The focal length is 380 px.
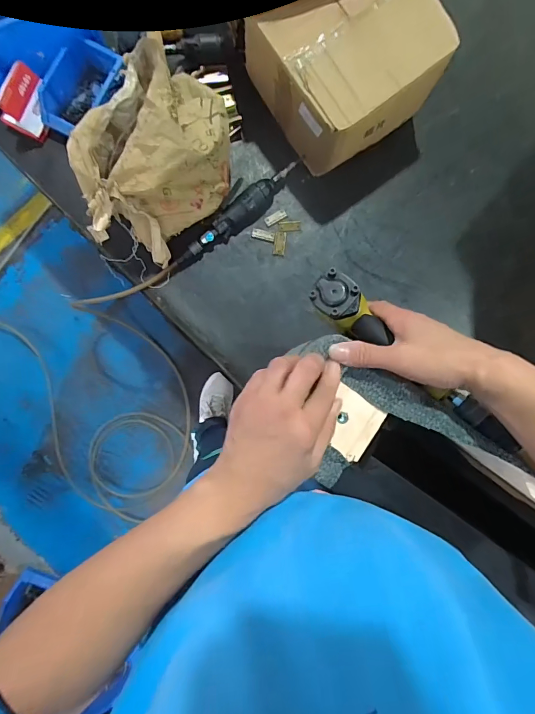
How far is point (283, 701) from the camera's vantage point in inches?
7.16

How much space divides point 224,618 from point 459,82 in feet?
3.58

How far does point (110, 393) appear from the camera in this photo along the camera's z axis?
50.56 inches

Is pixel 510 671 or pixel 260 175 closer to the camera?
pixel 510 671

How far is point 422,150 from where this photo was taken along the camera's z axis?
0.87 m

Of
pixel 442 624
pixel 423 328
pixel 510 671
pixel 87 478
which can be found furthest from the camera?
pixel 87 478

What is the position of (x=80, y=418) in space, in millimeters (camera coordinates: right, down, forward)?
(-625, 204, 1277)

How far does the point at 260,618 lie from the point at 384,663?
75 mm

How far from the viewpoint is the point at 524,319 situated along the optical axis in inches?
35.63

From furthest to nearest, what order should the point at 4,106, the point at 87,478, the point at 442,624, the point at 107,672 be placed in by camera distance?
1. the point at 87,478
2. the point at 4,106
3. the point at 107,672
4. the point at 442,624

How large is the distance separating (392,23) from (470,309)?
57.2 cm

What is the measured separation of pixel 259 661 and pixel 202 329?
69.2cm

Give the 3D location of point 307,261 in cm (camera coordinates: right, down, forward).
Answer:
(9.2, -21.6, 86.3)

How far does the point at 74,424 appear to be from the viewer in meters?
1.27

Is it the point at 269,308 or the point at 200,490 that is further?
the point at 269,308

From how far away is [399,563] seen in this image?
276 mm

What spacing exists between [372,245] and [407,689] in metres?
0.82

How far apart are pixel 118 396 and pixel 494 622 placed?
1230mm

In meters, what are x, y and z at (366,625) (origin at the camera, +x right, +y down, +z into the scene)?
(0.058, 0.156, 0.221)

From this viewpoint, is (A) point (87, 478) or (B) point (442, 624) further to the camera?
(A) point (87, 478)

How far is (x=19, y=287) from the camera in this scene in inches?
49.56

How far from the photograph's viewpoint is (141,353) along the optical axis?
1285mm

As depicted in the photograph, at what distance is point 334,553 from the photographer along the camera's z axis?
0.28 meters
